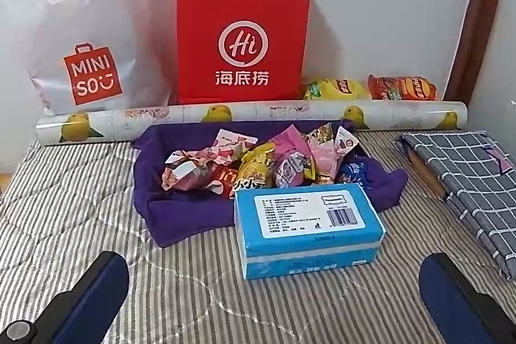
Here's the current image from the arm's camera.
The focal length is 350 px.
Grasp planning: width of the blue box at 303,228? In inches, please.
3.8in or so.
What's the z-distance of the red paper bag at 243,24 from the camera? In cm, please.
I'd estimate 55.8cm.
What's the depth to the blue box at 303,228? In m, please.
Approximately 0.358m.
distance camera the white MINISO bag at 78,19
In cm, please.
I'd say 45.3cm.
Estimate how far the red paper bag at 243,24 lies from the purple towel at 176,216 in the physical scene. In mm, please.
Roughly 337mm in a straight line.
